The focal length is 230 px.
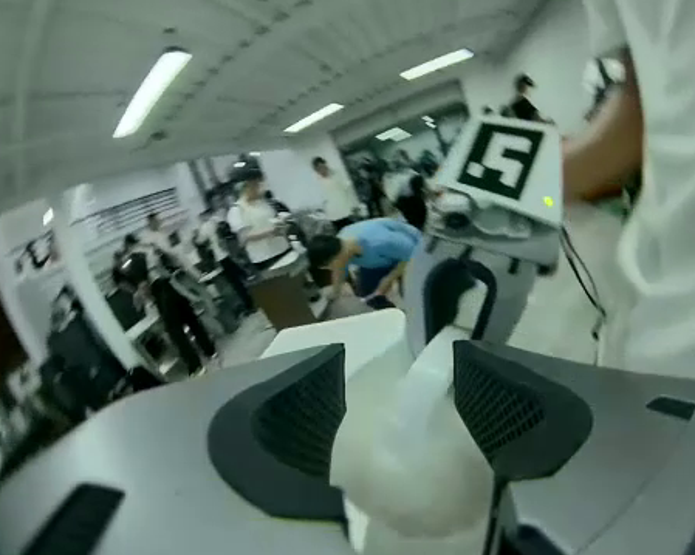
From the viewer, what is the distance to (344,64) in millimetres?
2699

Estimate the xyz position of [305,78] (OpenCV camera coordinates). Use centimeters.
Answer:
(-78.7, -294.7, 280.5)

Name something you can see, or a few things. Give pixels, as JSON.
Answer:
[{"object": "white cloth", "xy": [407, 455]}]

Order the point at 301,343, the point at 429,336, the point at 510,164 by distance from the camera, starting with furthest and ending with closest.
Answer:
1. the point at 301,343
2. the point at 429,336
3. the point at 510,164

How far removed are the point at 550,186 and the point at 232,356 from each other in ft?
9.721

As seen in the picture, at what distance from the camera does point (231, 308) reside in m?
3.338

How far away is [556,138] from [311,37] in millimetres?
3189

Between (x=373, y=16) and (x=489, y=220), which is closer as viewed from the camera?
(x=489, y=220)

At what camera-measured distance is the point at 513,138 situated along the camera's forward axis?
11.7 centimetres

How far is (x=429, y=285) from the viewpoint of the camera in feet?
0.599

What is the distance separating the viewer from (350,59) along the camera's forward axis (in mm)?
2591

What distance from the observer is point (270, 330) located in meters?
2.695

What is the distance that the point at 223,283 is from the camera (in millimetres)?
3375

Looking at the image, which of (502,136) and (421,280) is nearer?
(502,136)

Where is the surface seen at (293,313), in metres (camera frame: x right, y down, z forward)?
(-0.420, 0.278, 1.863)

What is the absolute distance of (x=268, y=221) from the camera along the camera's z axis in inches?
83.28

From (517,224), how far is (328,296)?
2.380 m

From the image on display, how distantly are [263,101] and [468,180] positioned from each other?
4248mm
